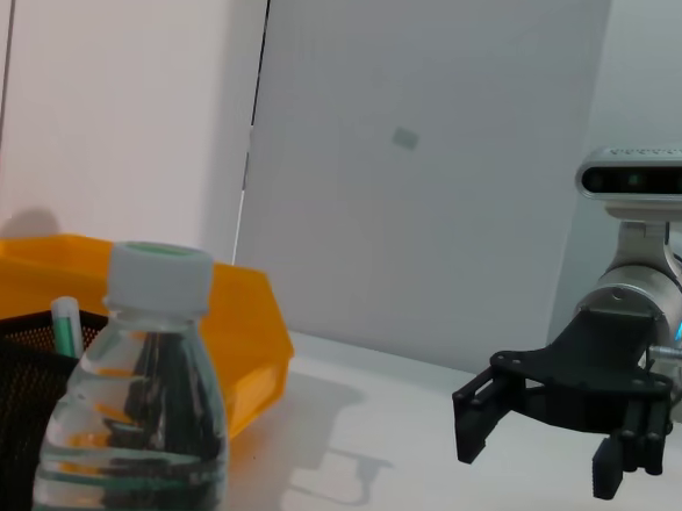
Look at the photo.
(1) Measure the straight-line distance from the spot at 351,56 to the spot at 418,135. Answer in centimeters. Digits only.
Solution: 13.0
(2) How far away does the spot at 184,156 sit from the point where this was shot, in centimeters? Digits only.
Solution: 77.9
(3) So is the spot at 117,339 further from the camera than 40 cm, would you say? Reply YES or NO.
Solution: NO.
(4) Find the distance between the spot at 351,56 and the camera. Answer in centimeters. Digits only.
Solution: 87.9
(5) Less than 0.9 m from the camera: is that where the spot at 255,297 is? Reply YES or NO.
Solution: YES.
